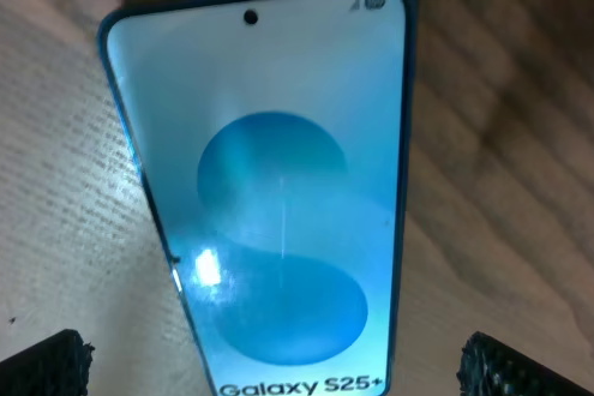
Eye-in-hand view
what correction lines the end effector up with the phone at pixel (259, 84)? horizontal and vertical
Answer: Left: 0.4 centimetres, up: 5.9 centimetres.
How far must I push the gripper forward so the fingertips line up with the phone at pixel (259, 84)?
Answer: 3.3 centimetres.
